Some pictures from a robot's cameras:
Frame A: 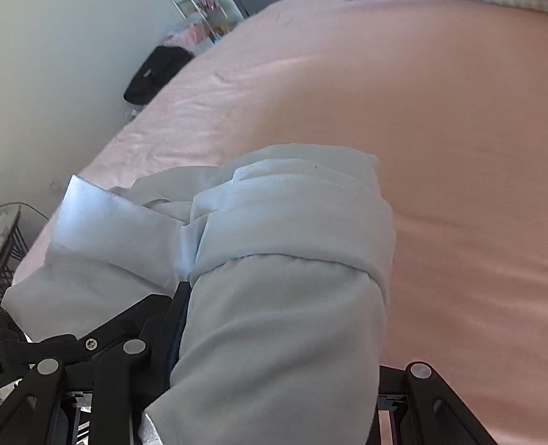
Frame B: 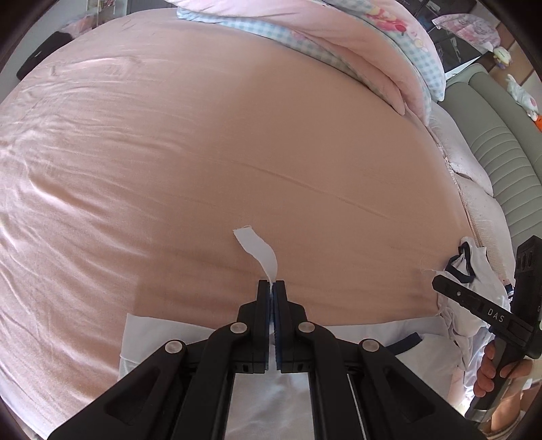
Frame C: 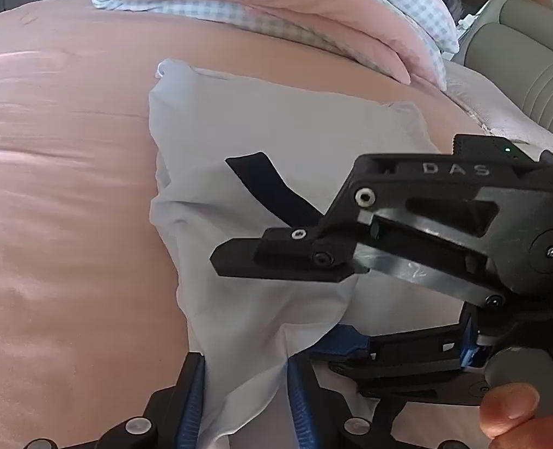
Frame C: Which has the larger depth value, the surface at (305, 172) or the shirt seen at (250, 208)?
surface at (305, 172)
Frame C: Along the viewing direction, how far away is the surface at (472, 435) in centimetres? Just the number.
14.8
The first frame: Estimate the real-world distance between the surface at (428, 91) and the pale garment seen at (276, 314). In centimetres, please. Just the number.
31.9
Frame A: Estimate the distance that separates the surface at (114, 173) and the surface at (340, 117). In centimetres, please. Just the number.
40.4
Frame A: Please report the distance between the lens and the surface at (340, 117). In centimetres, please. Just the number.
30.5
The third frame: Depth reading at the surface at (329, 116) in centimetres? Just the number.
36.9
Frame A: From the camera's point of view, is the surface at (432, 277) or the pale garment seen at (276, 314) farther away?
surface at (432, 277)
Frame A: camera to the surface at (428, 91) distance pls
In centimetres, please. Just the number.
27.5
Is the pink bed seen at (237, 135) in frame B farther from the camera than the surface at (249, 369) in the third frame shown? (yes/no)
yes
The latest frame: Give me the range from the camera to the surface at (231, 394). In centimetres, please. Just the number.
10.9
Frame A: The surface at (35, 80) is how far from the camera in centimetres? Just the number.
110.9
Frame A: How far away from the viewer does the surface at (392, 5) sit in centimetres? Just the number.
50.5
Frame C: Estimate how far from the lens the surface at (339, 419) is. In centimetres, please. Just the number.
7.9
